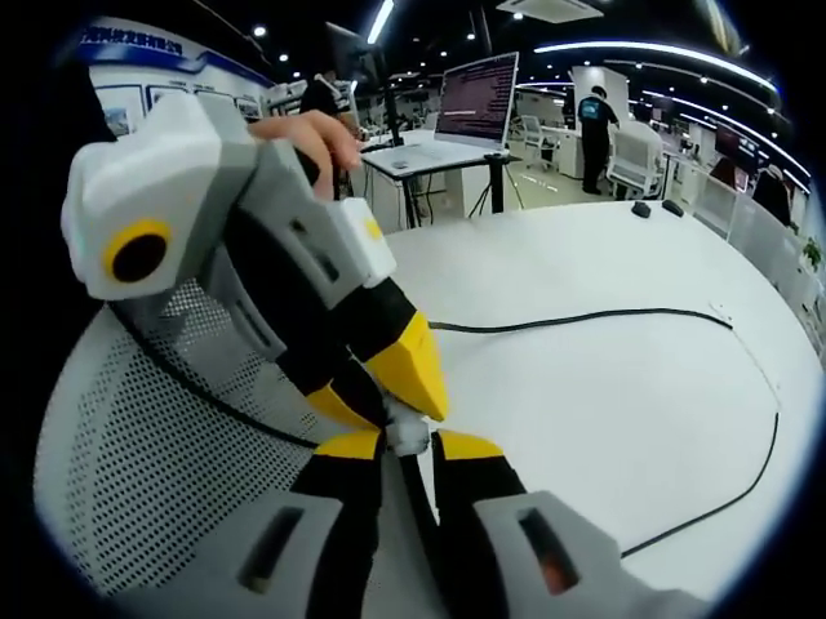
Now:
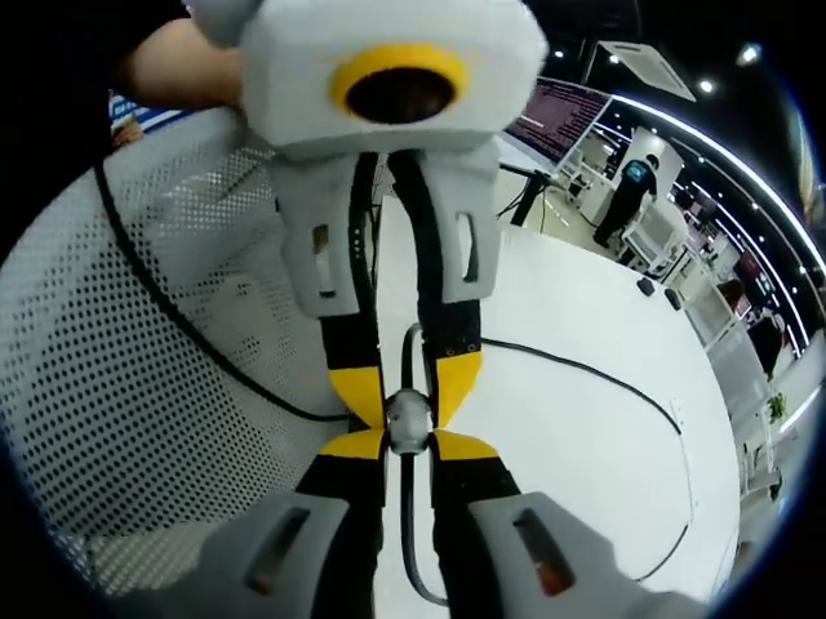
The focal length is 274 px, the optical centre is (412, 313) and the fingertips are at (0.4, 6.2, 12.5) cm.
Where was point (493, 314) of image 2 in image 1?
[494, 305]
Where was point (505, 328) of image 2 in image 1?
[512, 313]
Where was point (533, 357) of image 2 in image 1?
[550, 327]
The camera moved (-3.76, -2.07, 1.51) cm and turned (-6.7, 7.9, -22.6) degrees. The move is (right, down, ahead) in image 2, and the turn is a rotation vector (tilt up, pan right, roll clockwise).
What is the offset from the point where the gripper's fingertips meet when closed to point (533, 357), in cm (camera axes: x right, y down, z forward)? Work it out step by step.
In image 1: (550, 327)
Lens distortion: small
Corrected for the turn = (550, 327) rotated by (6.7, -7.9, 22.6) degrees = (497, 337)
Disparity in x = 497 - 533 = -36 px
Pixels from centre = 497 - 412 = 85 px
Depth = (focal length × move right - pixels from centre × move ahead) / disparity = (274 × (-3.76) - 85 × 1.51) / (-36) = (-1030.24 - 128.35) / (-36) = -1158.59 / (-36) = 32.2 cm
Right of the camera ≈ 15.4 cm
Down from the camera ≈ 5.7 cm
From the fingertips = (right, down, depth) - fingertips = (15.4, 5.7, 32.2) - (0.4, 6.2, 12.5) = (15.0, -0.5, 19.7) cm
Would the fingertips close on that exact spot? no
